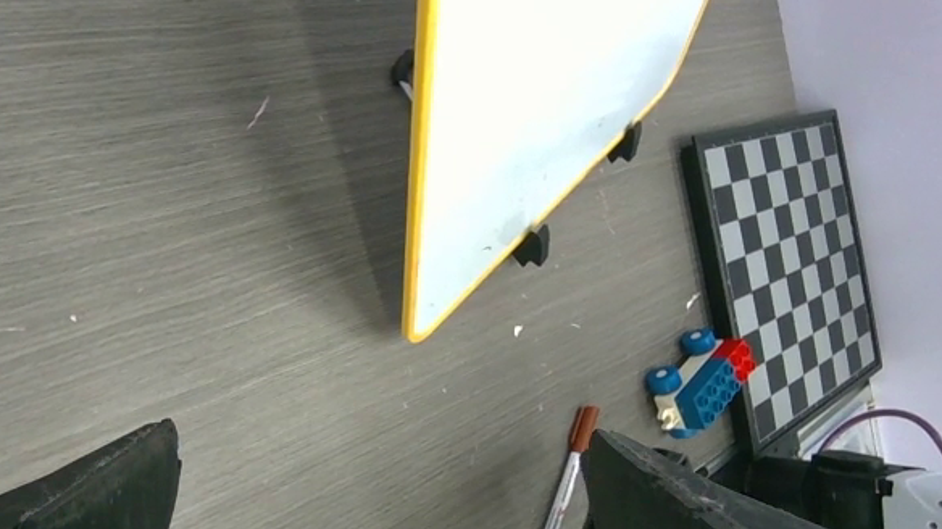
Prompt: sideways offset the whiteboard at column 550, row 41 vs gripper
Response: Right: 8.1 centimetres

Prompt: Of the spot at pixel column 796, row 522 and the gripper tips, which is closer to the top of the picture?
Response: The gripper tips

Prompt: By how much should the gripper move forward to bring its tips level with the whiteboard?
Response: 25.3 centimetres

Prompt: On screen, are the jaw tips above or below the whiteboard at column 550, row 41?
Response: Below

